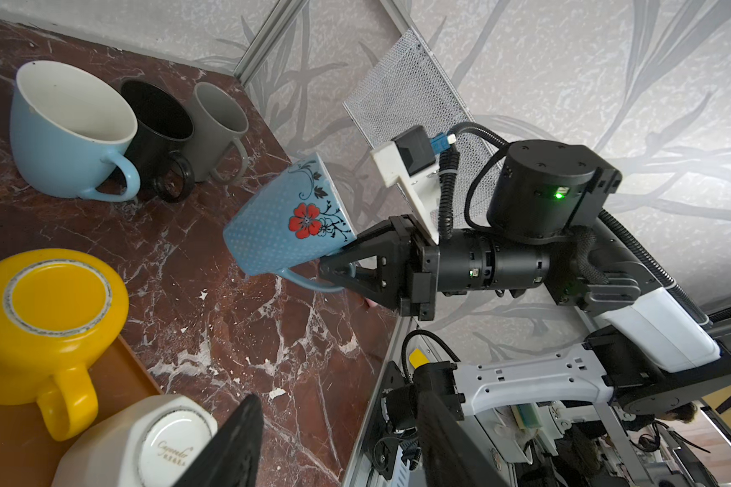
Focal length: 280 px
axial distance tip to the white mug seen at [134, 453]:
1.5 in.
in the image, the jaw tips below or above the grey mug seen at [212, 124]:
Below.
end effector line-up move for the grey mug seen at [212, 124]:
6.6 in left, 2.2 in up.
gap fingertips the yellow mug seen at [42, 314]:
8.0 in.
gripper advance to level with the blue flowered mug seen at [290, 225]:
5.9 in.
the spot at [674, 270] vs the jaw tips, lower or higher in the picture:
Higher.
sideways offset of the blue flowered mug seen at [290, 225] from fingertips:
1.5 in left.
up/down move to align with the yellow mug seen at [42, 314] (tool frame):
1.0 in down.
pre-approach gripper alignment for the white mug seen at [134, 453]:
4.8 in left, 3.5 in down.
